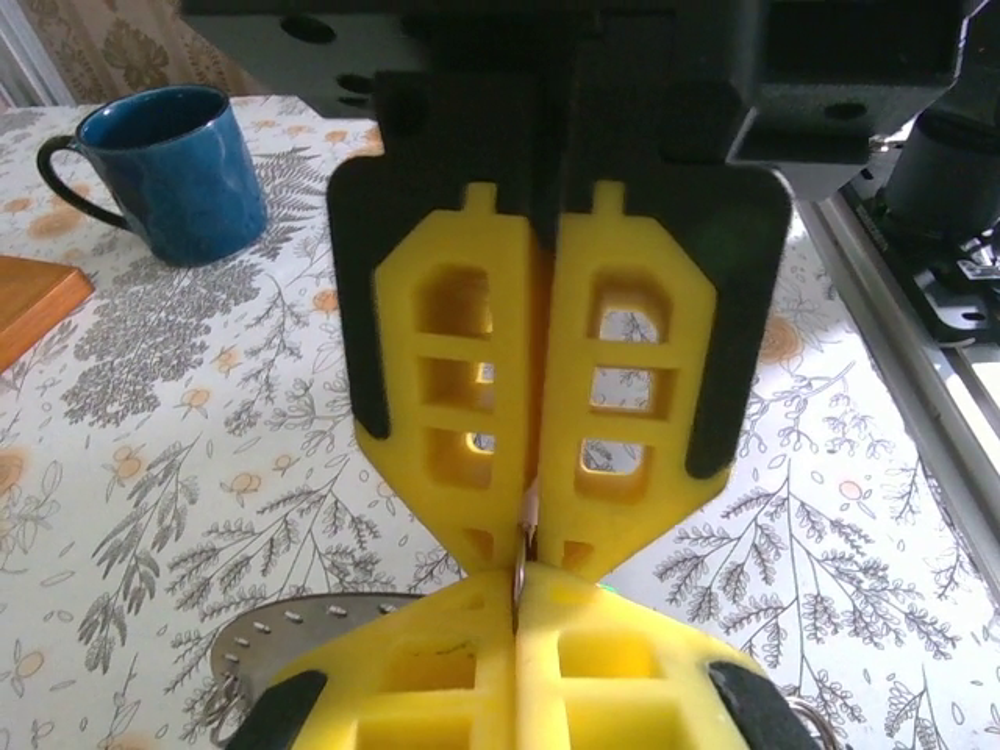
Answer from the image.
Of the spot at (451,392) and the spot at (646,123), the spot at (451,392) is lower.
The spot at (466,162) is 0.197 meters above the table.
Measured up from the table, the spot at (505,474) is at 0.161 meters.
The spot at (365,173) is 0.195 meters above the table.
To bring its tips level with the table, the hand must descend 0.141 meters.
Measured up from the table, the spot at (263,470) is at 0.000 meters.
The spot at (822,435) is 0.000 meters above the table.
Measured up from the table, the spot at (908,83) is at 0.197 meters.
